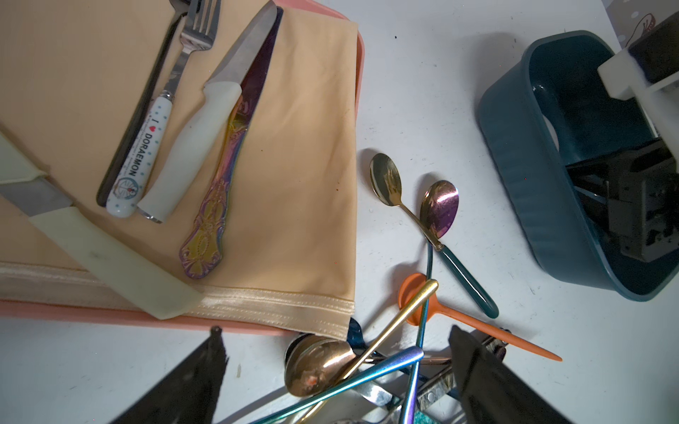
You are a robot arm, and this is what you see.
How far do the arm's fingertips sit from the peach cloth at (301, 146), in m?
About 0.148 metres

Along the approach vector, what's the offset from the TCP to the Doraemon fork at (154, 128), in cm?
About 10.8 centimetres

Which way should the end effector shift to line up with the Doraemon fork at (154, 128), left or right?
Left

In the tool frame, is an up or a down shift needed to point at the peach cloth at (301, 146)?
Up

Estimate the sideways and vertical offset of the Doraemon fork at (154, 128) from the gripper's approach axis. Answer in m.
Left 0.127 metres, up 0.059 metres

